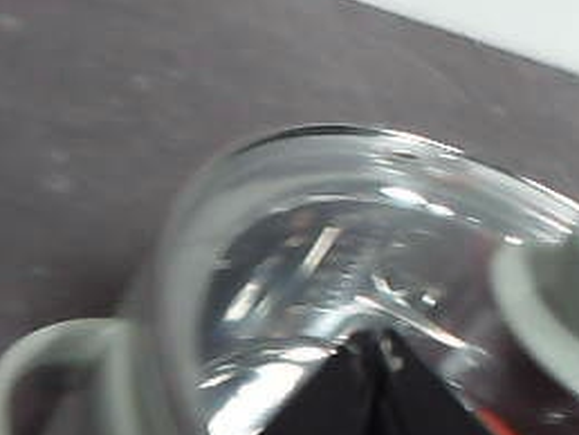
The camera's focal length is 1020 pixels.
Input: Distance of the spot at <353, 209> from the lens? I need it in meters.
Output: 0.358
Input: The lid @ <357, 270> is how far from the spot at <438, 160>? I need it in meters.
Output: 0.051
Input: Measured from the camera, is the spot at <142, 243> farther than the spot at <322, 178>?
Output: yes
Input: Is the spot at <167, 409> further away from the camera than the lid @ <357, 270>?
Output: no
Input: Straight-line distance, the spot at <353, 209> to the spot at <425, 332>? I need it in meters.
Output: 0.055
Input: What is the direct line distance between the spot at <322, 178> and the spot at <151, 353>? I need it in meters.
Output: 0.112
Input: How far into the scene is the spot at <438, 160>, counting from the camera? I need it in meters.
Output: 0.360
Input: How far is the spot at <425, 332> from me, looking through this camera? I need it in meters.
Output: 0.373
